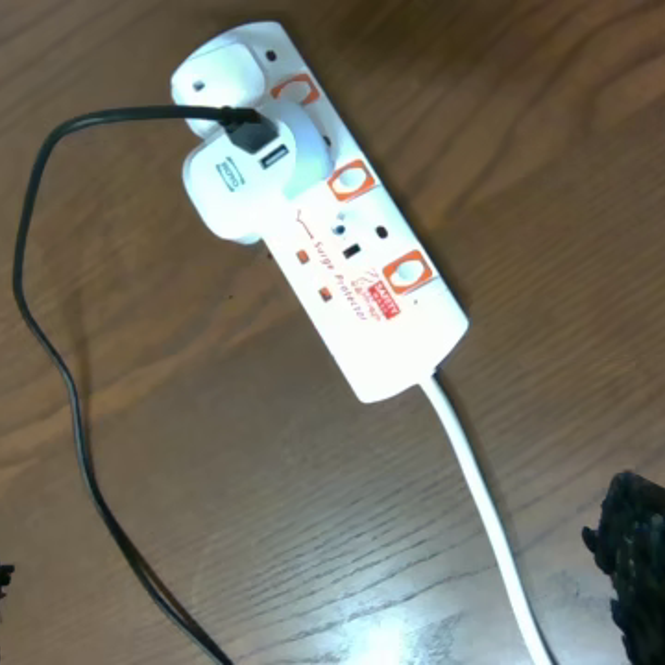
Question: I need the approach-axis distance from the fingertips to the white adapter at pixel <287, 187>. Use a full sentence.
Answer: The along-axis distance from the fingertips to the white adapter at pixel <287, 187> works out to 20.5cm.

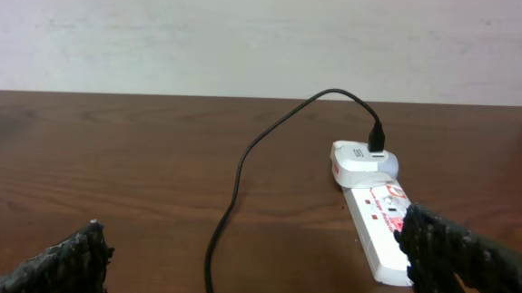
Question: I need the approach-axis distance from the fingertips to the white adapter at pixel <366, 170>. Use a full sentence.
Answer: The along-axis distance from the fingertips to the white adapter at pixel <366, 170> works out to 20.5cm.

